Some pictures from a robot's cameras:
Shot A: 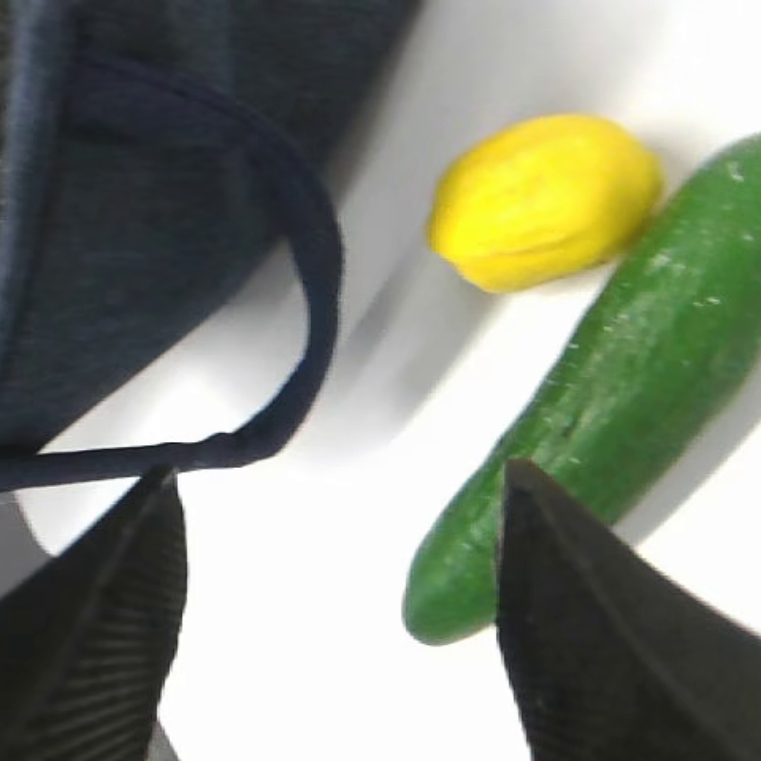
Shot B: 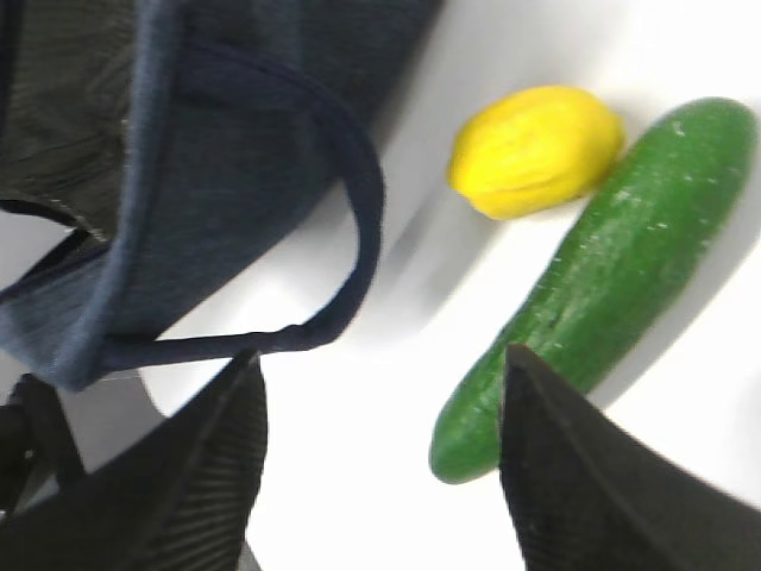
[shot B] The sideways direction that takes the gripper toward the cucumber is right.
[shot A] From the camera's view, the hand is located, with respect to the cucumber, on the left.
